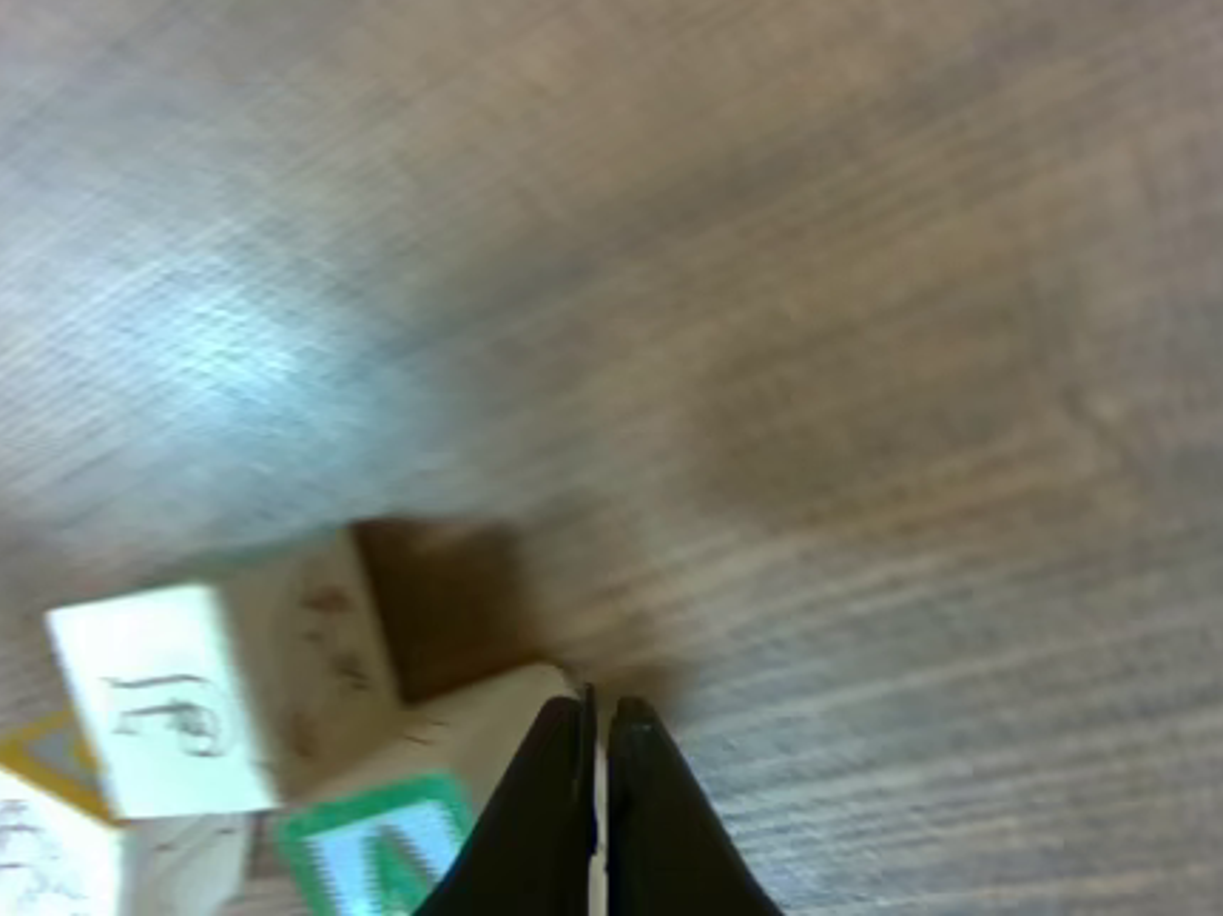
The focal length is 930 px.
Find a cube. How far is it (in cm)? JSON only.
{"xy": [226, 664], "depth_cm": 11.2}
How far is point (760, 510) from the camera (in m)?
0.116
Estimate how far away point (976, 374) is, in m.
0.105
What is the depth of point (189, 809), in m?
0.118
